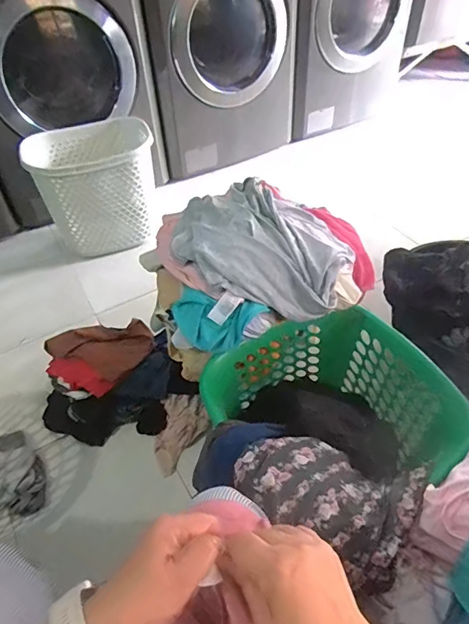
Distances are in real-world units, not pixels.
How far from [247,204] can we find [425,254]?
2.082ft

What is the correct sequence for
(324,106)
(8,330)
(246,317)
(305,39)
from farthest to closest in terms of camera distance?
(324,106) > (305,39) > (8,330) > (246,317)

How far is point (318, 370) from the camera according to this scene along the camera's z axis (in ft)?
3.416

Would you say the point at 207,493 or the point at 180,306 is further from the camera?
the point at 180,306

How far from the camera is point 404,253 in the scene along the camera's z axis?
128.5 cm

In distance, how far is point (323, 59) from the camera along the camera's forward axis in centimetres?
203.3

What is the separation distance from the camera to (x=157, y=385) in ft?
4.014

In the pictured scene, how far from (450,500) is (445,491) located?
2.1 centimetres

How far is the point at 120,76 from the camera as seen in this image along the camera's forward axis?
1.652 meters

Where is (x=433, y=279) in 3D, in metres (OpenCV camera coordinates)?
(0.505, -0.082, 1.134)

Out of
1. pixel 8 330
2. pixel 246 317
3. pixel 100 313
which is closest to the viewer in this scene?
pixel 246 317

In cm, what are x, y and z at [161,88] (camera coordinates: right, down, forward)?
(-29.5, -89.8, 179.5)

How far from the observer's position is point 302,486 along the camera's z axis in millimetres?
627

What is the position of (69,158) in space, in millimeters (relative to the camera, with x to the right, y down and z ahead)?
(-621, -577, 1684)

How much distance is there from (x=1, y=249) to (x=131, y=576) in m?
1.721

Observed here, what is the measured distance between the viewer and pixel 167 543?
0.352 meters

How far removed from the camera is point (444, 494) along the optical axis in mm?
640

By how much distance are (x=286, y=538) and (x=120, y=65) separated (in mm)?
1758

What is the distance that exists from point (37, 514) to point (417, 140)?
226.6 centimetres

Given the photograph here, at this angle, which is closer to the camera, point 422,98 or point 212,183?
point 212,183

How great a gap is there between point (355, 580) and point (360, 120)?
7.392 ft

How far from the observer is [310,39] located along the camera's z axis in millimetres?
1947

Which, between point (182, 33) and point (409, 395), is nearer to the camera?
point (409, 395)
